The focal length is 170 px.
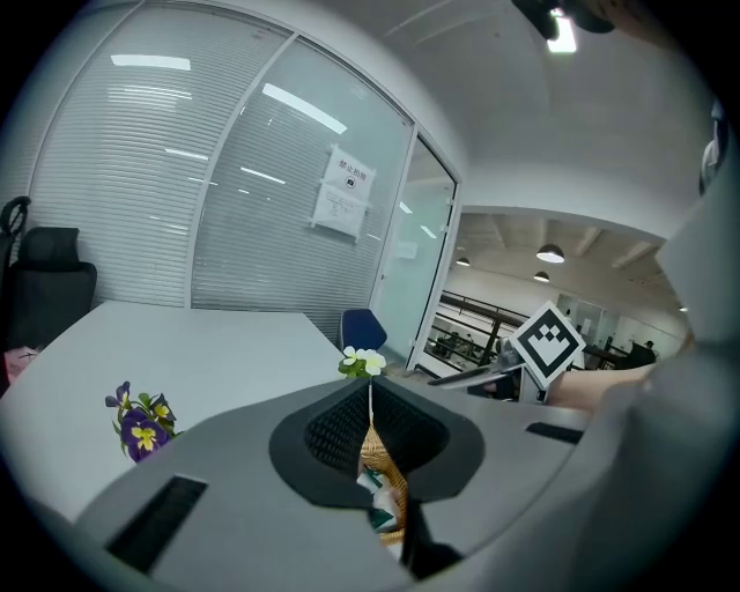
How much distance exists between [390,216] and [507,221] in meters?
3.466

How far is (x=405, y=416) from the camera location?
0.074 m

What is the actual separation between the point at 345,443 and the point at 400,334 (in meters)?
2.101

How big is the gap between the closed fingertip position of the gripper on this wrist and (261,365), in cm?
47.9

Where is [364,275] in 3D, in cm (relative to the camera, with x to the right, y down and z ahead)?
(-2.7, -12.0, 121.2)

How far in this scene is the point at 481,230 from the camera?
3.474 meters

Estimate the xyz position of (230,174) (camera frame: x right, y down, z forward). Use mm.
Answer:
(-601, -520, 555)

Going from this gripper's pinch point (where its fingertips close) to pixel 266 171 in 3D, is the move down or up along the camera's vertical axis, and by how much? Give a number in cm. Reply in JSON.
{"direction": "up", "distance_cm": 62.1}

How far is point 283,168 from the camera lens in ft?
2.276

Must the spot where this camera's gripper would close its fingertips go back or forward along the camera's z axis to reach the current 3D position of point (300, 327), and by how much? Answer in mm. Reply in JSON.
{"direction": "forward", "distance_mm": 648}

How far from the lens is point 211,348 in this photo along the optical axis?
0.411 metres

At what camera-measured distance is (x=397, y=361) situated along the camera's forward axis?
2126 millimetres

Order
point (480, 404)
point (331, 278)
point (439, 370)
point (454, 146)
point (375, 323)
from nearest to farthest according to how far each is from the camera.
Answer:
point (480, 404)
point (331, 278)
point (375, 323)
point (454, 146)
point (439, 370)

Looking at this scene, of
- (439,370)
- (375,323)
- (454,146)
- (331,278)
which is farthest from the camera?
(439,370)

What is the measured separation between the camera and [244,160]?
0.570 m

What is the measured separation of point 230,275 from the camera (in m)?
0.682

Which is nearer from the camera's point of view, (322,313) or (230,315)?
(230,315)

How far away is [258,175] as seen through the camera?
63.4 cm

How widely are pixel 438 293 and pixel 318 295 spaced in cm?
141.9

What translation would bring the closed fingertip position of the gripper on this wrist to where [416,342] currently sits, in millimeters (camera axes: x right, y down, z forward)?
(570, 548, 1903)

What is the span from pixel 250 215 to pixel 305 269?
1.285 feet

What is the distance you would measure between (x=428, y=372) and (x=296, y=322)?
1892 mm

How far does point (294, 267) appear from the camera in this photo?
0.878 meters

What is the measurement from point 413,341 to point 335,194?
5.792ft

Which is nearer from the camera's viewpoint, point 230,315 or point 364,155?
point 230,315

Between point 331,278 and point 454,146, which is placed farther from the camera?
point 454,146

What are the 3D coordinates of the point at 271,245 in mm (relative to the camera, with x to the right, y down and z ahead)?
(-474, -230, 771)
